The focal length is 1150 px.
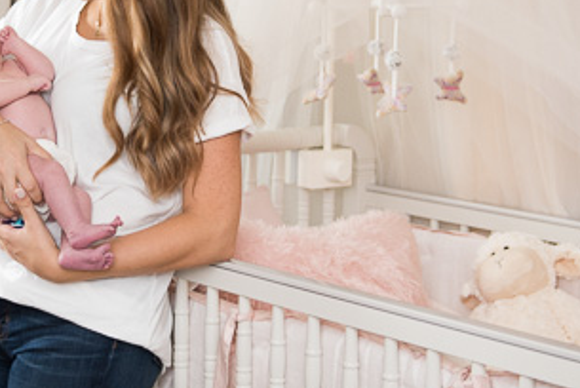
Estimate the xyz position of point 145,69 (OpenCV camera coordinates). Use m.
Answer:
(-0.22, -0.19, 1.70)

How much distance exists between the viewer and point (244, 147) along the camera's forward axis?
2.51 meters

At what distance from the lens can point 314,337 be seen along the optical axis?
5.87 feet

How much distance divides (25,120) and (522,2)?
86 centimetres

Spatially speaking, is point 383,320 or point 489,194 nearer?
point 383,320

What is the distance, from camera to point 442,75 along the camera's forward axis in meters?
2.27

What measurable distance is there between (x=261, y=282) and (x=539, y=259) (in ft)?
2.04

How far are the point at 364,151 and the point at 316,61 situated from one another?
15.8 inches

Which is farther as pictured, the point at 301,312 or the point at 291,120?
the point at 291,120

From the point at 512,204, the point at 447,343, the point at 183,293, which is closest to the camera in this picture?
the point at 447,343

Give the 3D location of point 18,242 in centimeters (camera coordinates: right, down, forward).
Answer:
(-41, 7, 169)

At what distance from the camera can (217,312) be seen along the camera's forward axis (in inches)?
75.0

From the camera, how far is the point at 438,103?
2.47 metres

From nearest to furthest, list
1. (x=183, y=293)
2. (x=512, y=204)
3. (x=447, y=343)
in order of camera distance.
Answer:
(x=447, y=343), (x=183, y=293), (x=512, y=204)

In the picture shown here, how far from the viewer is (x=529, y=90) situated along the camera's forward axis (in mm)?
2190

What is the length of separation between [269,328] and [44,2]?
711 millimetres

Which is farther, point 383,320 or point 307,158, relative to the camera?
point 307,158

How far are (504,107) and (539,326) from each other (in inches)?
18.7

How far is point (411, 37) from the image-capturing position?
2.29m

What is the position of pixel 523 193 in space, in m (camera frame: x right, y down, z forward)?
(0.48, -0.01, 2.46)

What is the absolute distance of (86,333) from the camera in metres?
1.74

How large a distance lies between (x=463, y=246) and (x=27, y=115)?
107cm

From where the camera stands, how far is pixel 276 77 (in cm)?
236
